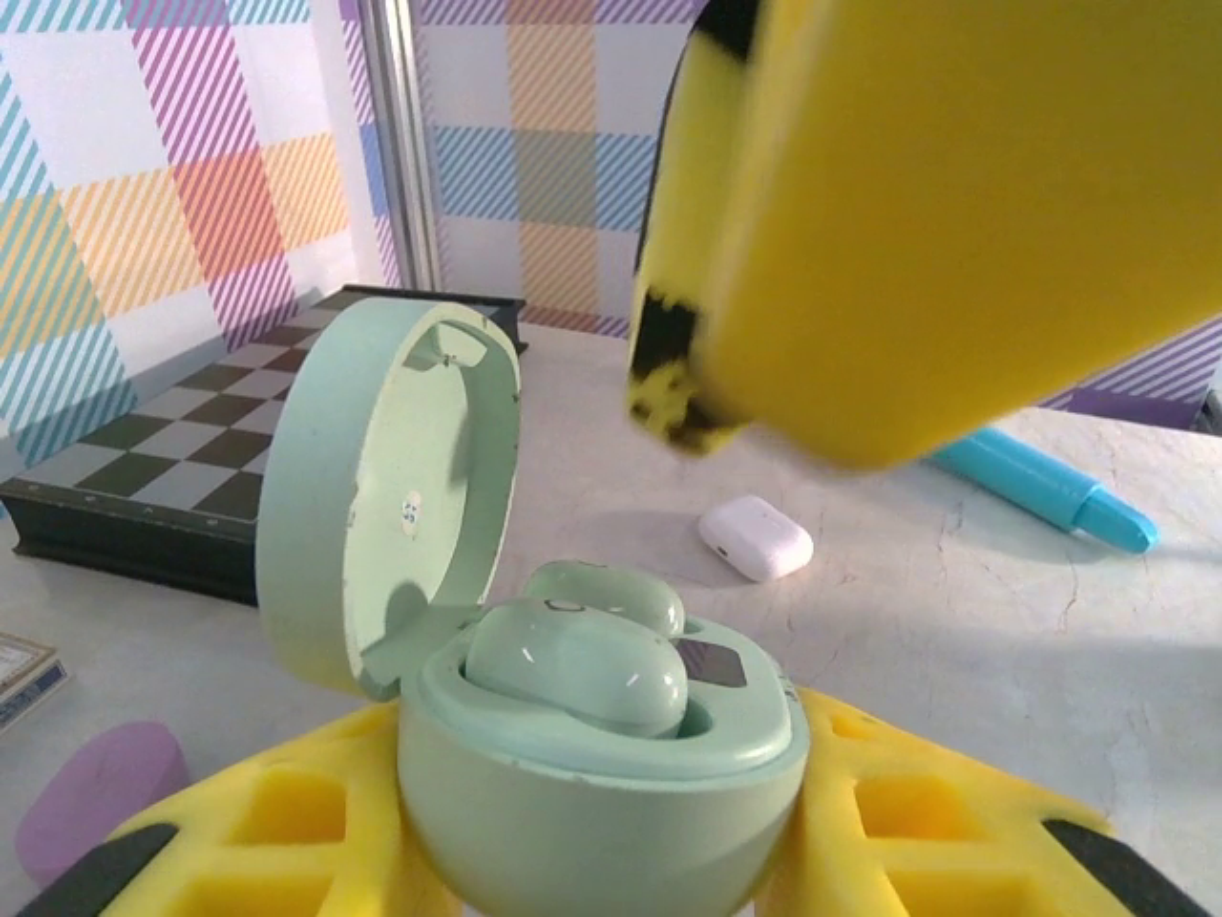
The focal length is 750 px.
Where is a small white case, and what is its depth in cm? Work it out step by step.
Position in the image: (755, 537)
Opposite edges: (715, 508), (797, 570)
Apparent size = sqrt((797 - 715)^2 + (570 - 508)^2) = 103 px
Actual size ≈ 5.5 cm
Depth = focal length * actual size / apparent size = 750 * 5.5 / 103 = 40.0 cm
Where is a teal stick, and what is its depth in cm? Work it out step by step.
Position in the image: (1041, 488)
Opposite edges: (1035, 515), (1062, 463)
Apparent size = sqrt((1062 - 1035)^2 + (515 - 463)^2) = 59 px
Actual size ≈ 3.4 cm
Depth = focal length * actual size / apparent size = 750 * 3.4 / 59 = 43.2 cm
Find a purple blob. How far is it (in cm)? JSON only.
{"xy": [94, 793], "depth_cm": 26.5}
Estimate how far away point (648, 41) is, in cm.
63.3
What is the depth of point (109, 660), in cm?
35.4
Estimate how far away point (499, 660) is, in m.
0.066
